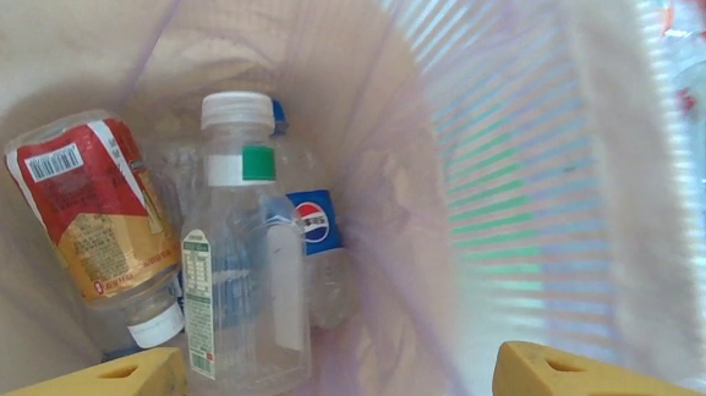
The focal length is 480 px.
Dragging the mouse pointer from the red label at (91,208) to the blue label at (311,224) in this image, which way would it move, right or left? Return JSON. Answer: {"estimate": "right"}
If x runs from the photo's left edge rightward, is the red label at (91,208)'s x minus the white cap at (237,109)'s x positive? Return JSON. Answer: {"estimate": "no"}
